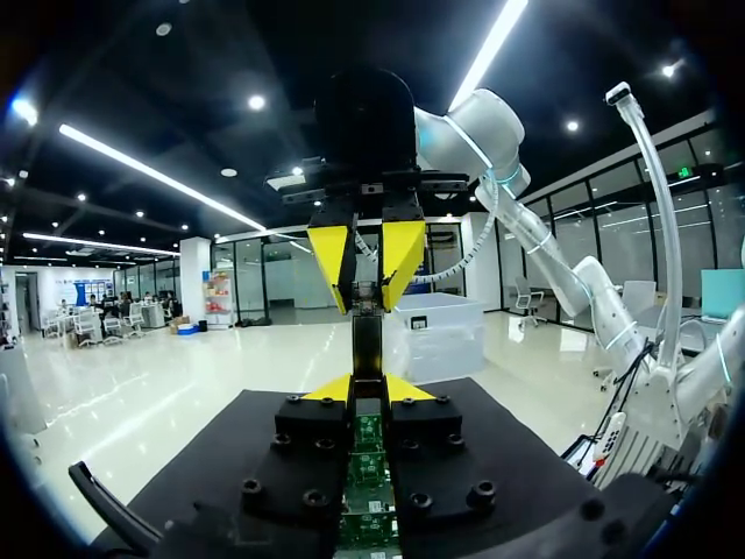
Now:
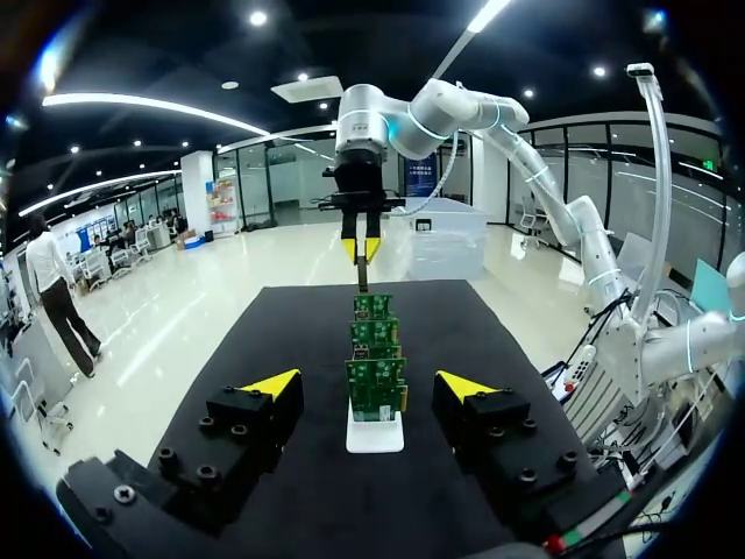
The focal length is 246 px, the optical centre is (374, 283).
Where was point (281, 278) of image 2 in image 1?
[272, 379]
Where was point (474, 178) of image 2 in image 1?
[466, 269]
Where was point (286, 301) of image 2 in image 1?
[267, 408]
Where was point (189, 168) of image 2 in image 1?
[187, 252]
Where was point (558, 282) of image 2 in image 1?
[560, 354]
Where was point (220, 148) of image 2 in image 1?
[218, 238]
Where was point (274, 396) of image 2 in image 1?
on the gripper
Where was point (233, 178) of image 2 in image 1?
[229, 271]
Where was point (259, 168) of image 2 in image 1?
[255, 263]
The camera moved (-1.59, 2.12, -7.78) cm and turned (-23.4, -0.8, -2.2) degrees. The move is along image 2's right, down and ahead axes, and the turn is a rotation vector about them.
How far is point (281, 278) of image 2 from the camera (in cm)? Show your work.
Same point in image 1: (272, 379)
Lens distortion: too large to triangulate
Depth ~ 279.5 cm
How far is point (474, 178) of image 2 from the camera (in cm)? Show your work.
Same point in image 1: (466, 269)
Lens distortion: too large to triangulate
Depth ~ 495.3 cm
